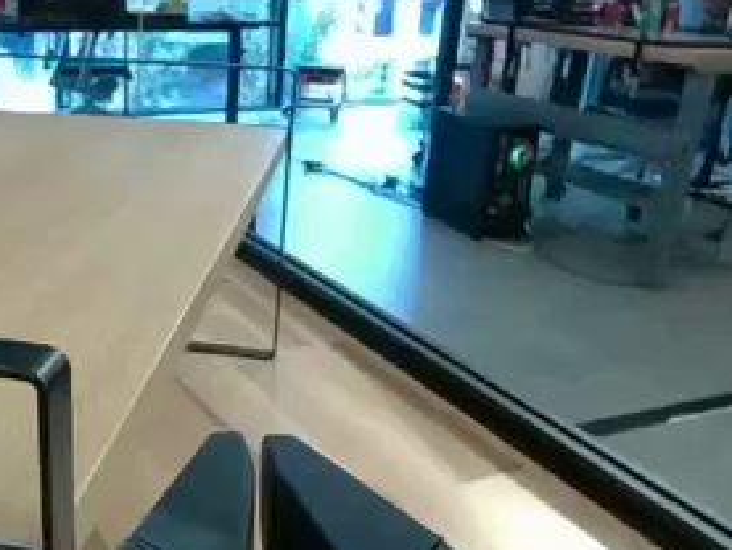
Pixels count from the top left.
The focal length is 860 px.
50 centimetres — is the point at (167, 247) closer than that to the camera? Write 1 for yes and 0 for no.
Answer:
1
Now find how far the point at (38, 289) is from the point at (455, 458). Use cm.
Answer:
Roughly 26.5 centimetres.
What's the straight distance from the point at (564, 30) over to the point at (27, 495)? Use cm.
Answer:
About 266.1 centimetres.
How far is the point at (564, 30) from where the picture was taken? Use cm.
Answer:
Close to 263.0 centimetres.
